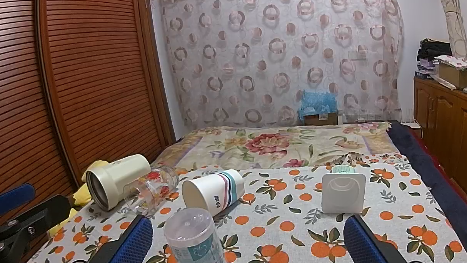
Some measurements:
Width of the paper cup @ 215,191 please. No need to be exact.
6cm
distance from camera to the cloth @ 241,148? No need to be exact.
136cm
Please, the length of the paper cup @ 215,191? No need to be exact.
10cm
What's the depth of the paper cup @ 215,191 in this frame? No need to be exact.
35cm
